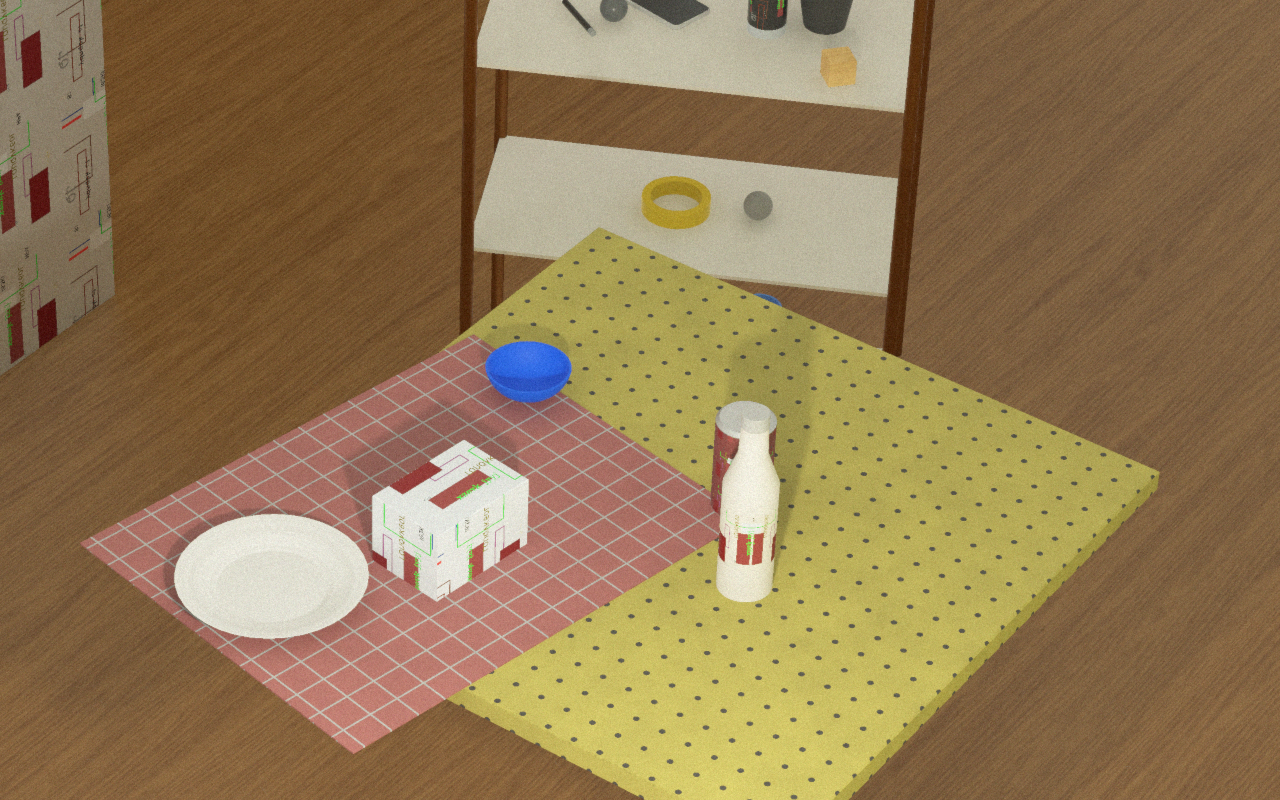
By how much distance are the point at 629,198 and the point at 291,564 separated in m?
1.747

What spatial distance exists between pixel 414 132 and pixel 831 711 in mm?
2647

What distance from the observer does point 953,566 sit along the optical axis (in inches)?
176.48

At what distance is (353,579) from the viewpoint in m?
4.402

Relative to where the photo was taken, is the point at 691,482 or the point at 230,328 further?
the point at 230,328

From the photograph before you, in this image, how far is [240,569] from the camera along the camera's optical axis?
442.4 centimetres

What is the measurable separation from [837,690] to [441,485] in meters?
0.474

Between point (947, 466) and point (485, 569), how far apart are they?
0.545m

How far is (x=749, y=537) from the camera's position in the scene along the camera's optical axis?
171.97 inches

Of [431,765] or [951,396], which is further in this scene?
[431,765]

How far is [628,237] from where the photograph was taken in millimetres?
6000

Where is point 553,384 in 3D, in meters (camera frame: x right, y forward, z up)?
(-0.097, 4.698, 0.017)

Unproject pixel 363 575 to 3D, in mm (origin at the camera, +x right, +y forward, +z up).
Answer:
(-291, 4402, -185)

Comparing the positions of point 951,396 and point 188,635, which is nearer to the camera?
point 951,396

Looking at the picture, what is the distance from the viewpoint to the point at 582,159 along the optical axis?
6.154m

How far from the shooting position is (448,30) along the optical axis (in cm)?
701.1

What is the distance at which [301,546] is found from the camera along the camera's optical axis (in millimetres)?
4452
